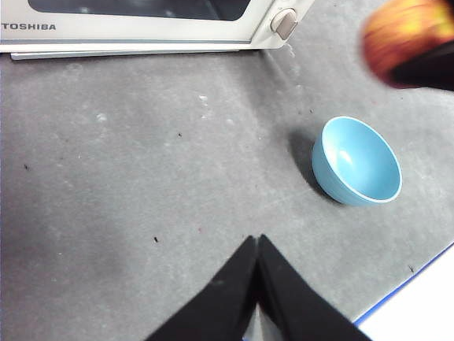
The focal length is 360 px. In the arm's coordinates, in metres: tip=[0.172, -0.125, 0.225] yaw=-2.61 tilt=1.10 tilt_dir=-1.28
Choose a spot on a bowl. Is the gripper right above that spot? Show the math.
Bowl: pixel (356, 161)
Going straight down, the gripper lands: below the picture
Error right in the picture ≈ 0.236 m
Error up in the picture ≈ 0.256 m
Picture right, in the arm's axes = (cos(yaw), sin(yaw)) = (cos(-2.61), sin(-2.61)) = (-0.862, -0.507)
Picture up, in the arm's axes = (-sin(yaw), cos(yaw)) = (0.507, -0.862)
Move = error right × picture right + error up × picture up = 0.236 × (-0.862, -0.507) + 0.256 × (0.507, -0.862) = (-0.074, -0.340) m
New position = tip + move = (0.172, -0.125) + (-0.074, -0.340) = (0.098, -0.465) m
Length of the move = √((-0.074)² + (-0.340)²) = 0.348 m
Lined up (within 0.02 m)? 0.348 ≥ 0.02, so no
